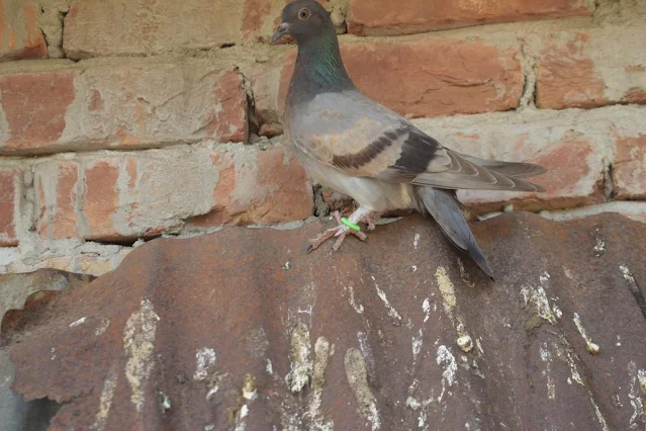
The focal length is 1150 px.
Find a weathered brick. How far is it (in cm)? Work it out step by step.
Location: (169, 190)
Endpoints: (37, 200), (308, 182)
Apparent size = sqrt((308 - 37)^2 + (200 - 182)^2) = 272 px
Real size ≈ 24.5 cm
Distance from the camera = focal length * real size / apparent size = 1150 * 24.5 / 272 = 103.6 cm
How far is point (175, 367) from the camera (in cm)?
77.3
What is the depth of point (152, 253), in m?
0.845
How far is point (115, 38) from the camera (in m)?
1.079
